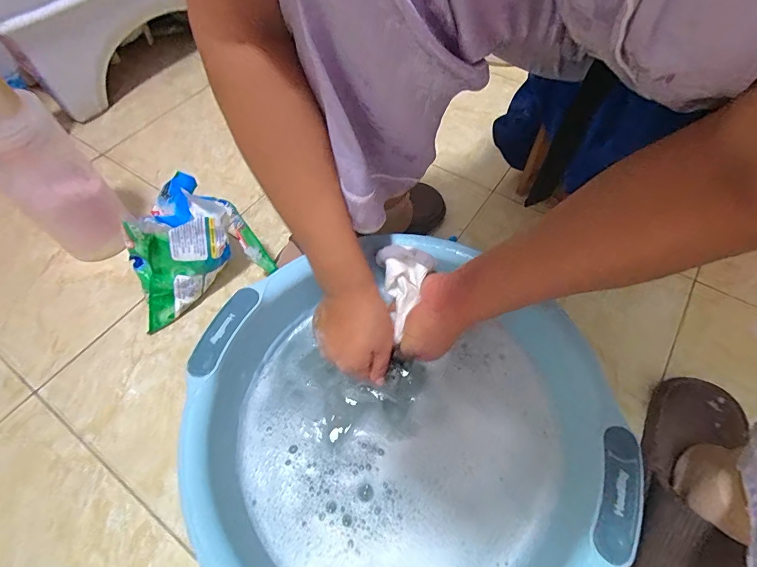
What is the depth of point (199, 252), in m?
0.466
